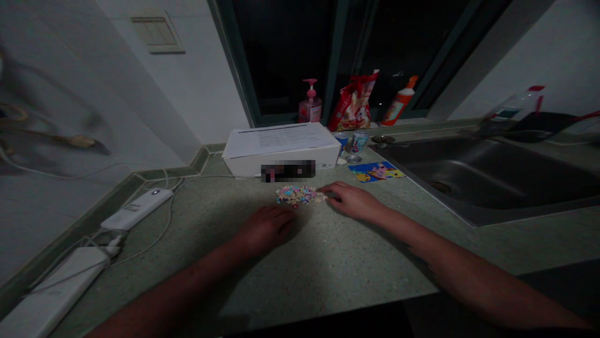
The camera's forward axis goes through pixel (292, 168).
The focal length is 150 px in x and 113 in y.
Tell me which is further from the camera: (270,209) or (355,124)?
(355,124)

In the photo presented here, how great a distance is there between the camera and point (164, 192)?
0.436m

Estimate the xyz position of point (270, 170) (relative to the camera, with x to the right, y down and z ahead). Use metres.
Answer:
(-0.067, 0.009, 0.447)

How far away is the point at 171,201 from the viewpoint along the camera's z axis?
16.85 inches

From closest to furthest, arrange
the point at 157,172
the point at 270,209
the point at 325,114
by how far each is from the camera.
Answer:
the point at 270,209
the point at 157,172
the point at 325,114

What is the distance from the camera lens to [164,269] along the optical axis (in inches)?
11.00

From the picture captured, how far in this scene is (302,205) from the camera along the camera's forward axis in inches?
15.34

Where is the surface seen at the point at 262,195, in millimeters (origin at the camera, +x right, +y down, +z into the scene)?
(-87, 105, 428)

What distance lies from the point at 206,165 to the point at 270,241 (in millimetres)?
459

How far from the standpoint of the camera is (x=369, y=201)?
298 mm

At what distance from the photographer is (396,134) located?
0.668 m

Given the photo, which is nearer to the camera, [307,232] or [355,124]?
[307,232]

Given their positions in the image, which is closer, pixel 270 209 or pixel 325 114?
pixel 270 209

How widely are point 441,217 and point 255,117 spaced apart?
0.760m

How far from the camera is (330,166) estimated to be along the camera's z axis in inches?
19.55

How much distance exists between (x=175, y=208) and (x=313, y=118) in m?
0.622

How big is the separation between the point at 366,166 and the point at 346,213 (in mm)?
278

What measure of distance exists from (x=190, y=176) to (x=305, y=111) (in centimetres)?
52.9

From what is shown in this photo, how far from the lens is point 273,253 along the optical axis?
0.299 metres

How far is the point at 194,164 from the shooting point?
0.519m

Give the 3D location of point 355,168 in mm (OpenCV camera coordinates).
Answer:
(223, -1, 508)

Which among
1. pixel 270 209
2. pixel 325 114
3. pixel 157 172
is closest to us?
pixel 270 209

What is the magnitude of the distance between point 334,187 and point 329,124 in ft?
1.627
